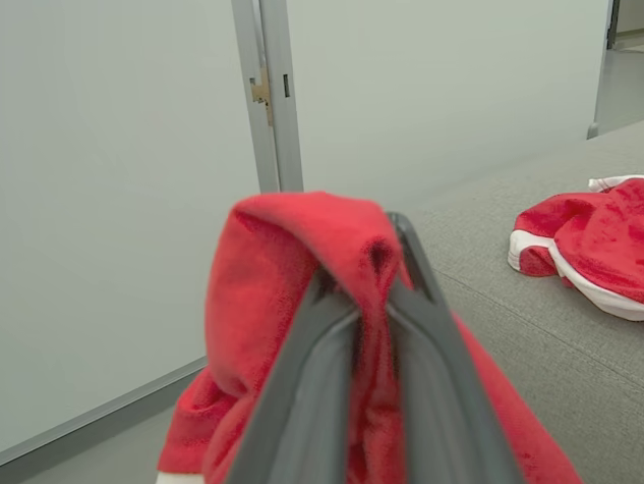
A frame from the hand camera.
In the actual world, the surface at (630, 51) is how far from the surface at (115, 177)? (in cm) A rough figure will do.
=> 395 centimeters
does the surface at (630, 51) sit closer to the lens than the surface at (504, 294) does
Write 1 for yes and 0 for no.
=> 0
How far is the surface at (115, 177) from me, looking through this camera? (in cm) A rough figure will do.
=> 66 centimeters
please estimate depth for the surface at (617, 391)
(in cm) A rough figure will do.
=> 38 centimeters
